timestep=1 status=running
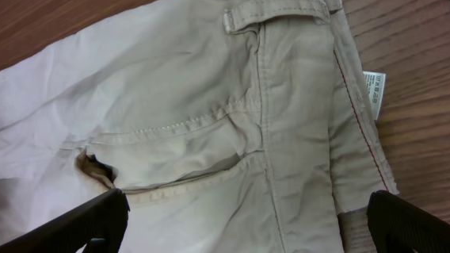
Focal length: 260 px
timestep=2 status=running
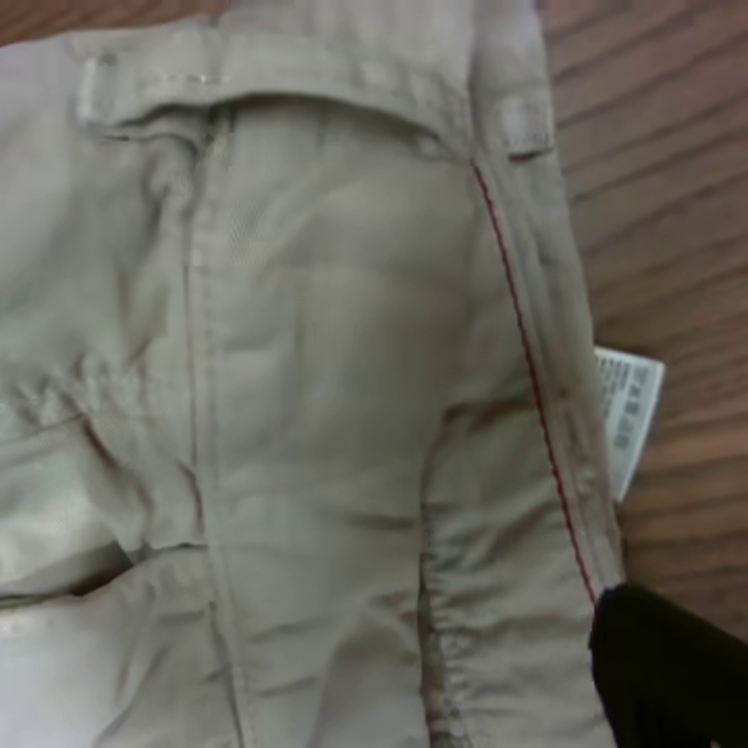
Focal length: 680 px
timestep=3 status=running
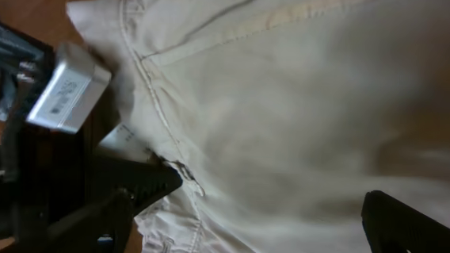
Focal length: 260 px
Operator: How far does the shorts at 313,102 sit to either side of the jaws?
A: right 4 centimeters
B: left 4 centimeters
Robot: A
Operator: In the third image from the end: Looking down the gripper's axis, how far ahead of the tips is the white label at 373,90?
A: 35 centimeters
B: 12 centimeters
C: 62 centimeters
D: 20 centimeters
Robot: B
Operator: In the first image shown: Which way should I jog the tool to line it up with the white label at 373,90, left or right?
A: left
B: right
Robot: B
